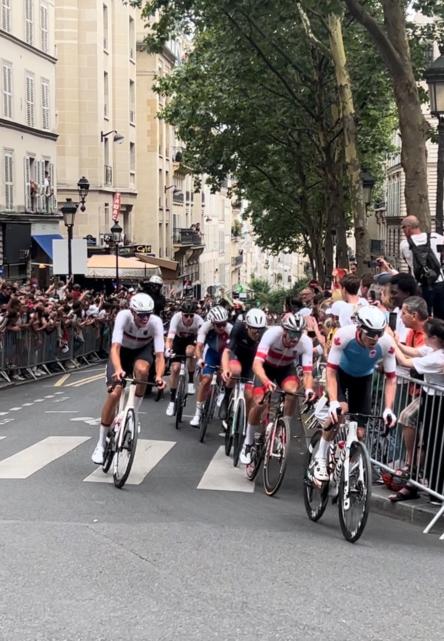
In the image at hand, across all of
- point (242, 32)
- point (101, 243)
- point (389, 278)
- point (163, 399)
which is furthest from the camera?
point (101, 243)

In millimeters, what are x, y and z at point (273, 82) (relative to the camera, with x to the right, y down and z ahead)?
(1671, -7679, 30609)

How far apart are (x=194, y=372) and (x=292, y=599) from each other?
9.64m

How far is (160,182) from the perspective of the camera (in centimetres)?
6662

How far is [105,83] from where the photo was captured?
5294 centimetres

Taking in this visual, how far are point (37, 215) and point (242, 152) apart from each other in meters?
9.02

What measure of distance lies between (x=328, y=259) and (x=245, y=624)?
3441 cm

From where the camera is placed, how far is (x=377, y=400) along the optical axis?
10305 mm

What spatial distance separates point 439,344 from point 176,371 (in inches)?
269

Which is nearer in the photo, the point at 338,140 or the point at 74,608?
the point at 74,608

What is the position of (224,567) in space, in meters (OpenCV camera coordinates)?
(0.02, 1.73, 6.66)

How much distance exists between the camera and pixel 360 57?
29250 mm

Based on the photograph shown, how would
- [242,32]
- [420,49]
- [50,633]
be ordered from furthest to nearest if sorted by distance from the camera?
[420,49]
[242,32]
[50,633]

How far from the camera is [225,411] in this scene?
1334cm

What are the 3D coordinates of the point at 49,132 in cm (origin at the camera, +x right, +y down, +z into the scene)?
(-768, -835, 4225)

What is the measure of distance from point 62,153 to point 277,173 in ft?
40.1

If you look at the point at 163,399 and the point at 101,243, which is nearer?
the point at 163,399

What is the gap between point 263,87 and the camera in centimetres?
2944

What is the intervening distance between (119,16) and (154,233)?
48.1 feet

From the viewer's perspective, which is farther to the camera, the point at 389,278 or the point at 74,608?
the point at 389,278

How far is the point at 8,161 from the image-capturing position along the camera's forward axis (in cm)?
3741

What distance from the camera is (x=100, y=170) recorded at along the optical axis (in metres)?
51.5

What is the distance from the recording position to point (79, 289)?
28.6 metres
